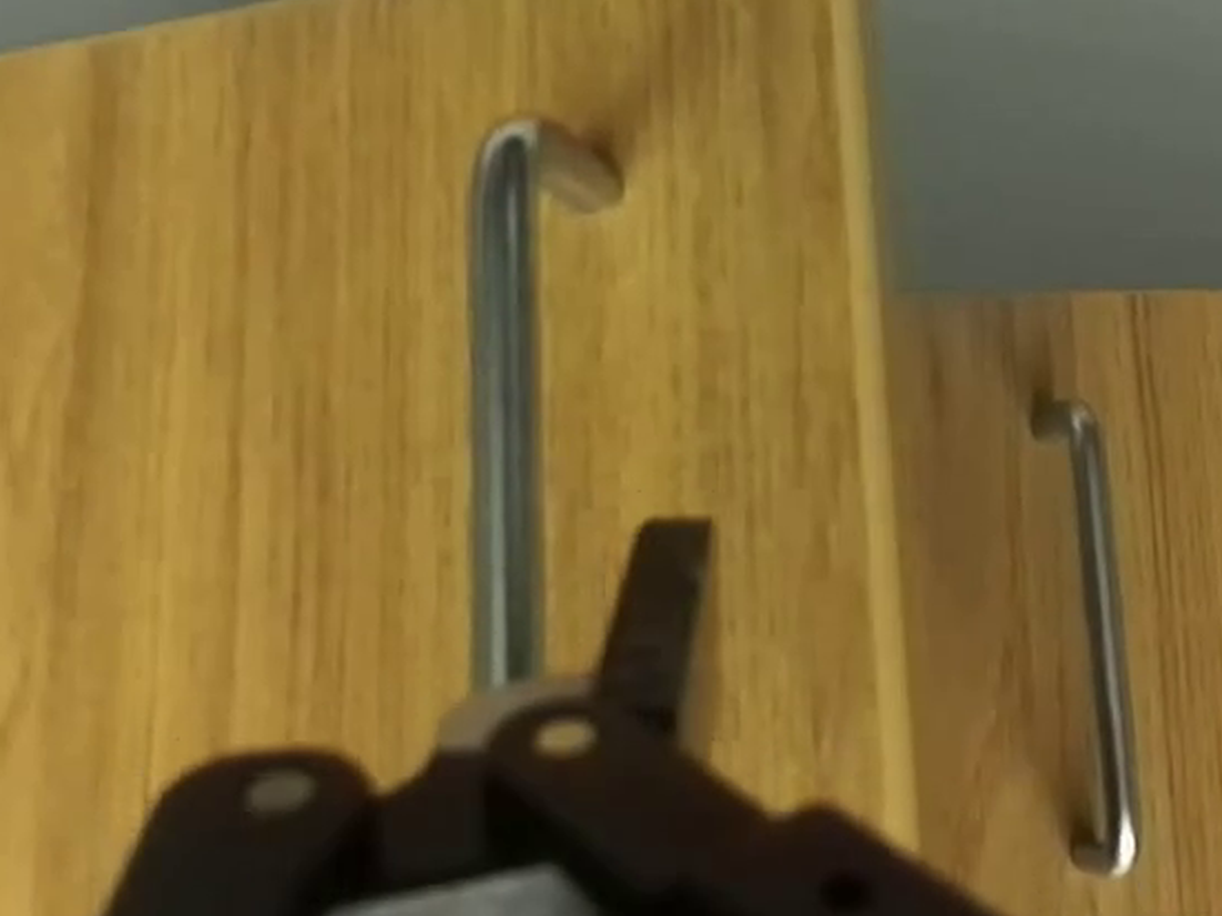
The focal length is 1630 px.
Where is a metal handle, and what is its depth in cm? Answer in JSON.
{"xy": [1070, 426], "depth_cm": 37.5}
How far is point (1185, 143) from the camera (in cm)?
85.6
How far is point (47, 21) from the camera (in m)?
0.779
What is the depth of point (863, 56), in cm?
22.2
